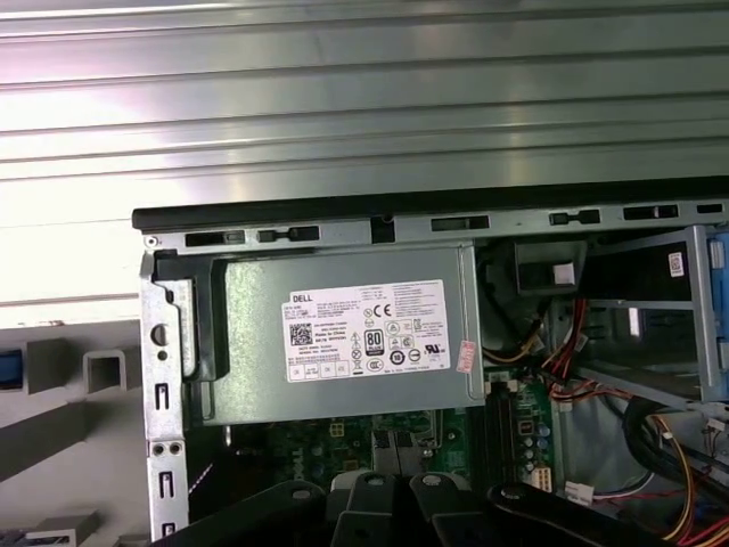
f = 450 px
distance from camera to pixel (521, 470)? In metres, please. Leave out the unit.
0.348
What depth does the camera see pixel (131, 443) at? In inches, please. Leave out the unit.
14.1
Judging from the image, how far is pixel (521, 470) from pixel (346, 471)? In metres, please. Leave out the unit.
0.135
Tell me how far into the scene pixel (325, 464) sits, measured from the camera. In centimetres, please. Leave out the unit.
34.7
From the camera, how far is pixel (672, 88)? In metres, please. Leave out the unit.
0.392
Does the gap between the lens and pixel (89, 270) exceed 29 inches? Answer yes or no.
No
